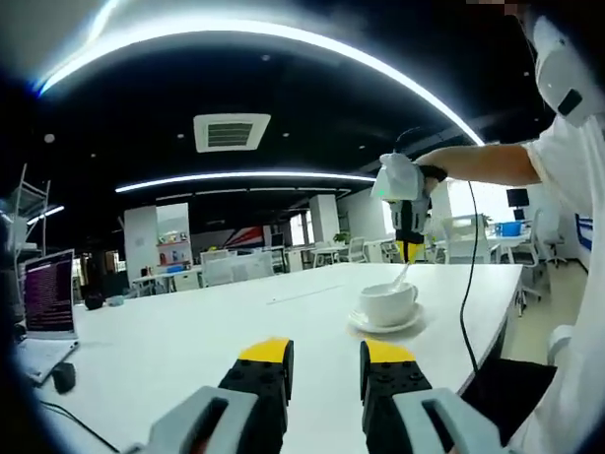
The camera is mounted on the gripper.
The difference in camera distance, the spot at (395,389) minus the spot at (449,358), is -4.8 inches.
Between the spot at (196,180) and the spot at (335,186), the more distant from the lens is the spot at (335,186).
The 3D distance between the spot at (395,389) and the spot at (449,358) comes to 8.8 inches.
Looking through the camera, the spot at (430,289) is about 19.3 inches away.
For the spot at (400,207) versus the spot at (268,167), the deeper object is the spot at (268,167).
